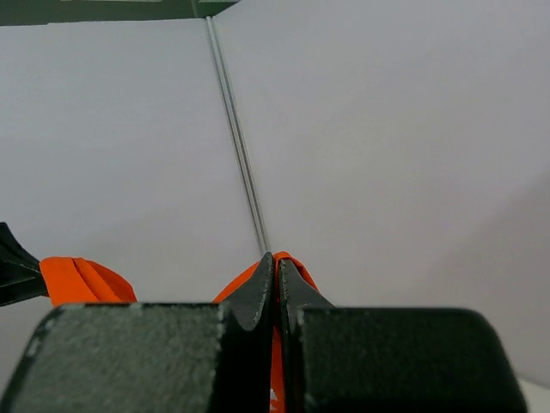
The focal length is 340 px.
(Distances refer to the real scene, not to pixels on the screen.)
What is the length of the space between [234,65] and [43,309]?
2.498 ft

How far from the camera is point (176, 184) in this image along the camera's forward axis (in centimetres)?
94.2

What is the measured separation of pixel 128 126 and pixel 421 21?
2.225 ft

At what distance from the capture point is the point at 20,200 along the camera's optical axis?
718 millimetres

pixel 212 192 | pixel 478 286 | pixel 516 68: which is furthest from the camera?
pixel 212 192

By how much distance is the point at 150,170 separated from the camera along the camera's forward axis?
34.95 inches

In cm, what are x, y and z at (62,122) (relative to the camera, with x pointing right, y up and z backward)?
(-47.1, 17.2, -74.1)

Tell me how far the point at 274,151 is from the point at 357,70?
346mm

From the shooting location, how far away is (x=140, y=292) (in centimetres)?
93.0

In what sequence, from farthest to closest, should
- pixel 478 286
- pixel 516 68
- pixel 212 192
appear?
pixel 212 192
pixel 478 286
pixel 516 68

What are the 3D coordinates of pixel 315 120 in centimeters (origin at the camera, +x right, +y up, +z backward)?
(9.8, 19.2, -79.8)

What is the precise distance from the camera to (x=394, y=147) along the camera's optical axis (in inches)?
27.35

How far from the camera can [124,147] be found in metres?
0.834

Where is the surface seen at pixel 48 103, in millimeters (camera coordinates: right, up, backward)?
(-487, 207, -720)

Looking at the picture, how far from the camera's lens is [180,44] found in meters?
0.874

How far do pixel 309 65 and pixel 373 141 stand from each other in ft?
0.712

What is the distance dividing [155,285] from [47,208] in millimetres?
345

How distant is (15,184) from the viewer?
0.706m

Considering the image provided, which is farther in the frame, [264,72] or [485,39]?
[264,72]

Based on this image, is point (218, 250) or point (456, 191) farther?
point (218, 250)

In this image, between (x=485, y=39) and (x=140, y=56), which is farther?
(x=140, y=56)

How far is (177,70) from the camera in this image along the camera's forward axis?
884mm

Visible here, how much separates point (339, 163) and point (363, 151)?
76 millimetres
